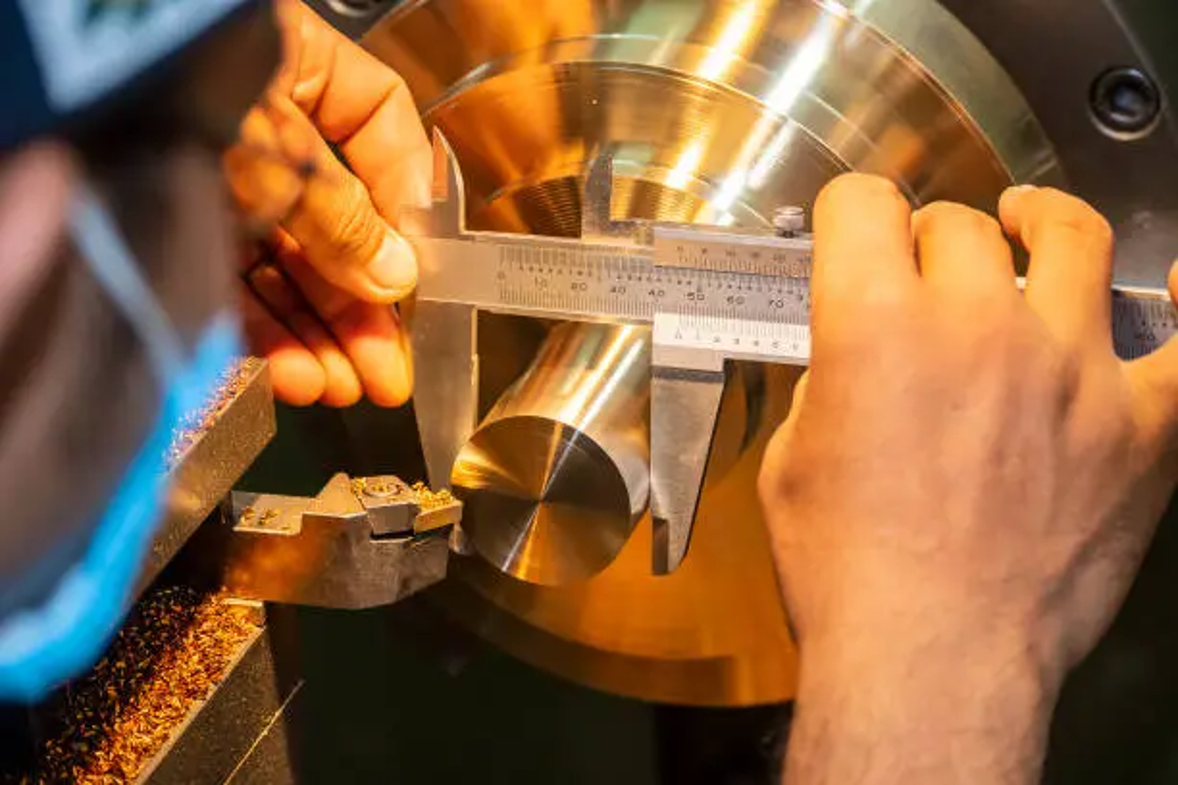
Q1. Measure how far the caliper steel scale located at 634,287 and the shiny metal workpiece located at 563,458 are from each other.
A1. approx. 0.046 meters

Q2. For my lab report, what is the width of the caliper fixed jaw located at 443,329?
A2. approx. 0.016 meters

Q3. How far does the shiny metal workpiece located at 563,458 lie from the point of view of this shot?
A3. approx. 0.458 meters

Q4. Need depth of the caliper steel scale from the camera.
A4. approx. 0.464 meters

